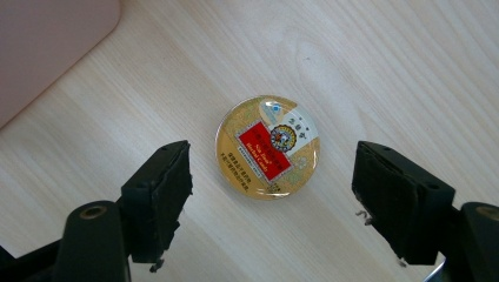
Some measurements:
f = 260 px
**Question:** Taking depth into account, what's the distance between the red label at (267, 146) and the box at (47, 40) (m)?
**Answer:** 0.146m

**Question:** How much jaw opening does the red label at (267, 146) require (m)?
**Answer:** 0.016m

**Question:** Roughly how long would you say the red label at (267, 146) is (m)?
**Answer:** 0.036m

